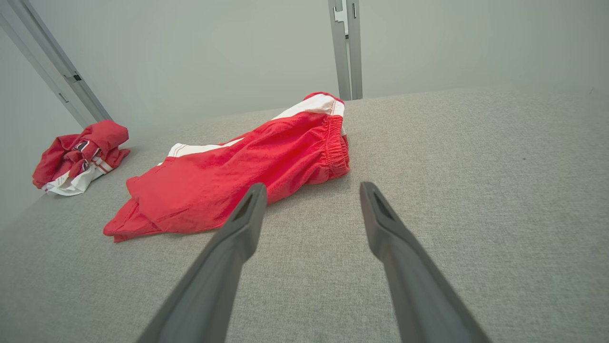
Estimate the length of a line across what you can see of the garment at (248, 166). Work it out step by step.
Physical size ≈ 30.8 cm
Edge pixels: (115, 216), (343, 131)
Apparent size = √((343 − 115)² + (216 − 131)²) = 243 px
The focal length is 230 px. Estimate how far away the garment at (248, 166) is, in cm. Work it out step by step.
Distance from the camera = focal length × physical size / apparent size = 230 × 30.8 / 243 = 29.2 cm
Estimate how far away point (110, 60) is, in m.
0.817
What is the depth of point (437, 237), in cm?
21.0
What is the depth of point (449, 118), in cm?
34.7
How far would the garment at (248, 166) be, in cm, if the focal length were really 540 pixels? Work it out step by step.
Distance from the camera = focal length × physical size / apparent size = 540 × 30.8 / 243 = 68.4 cm
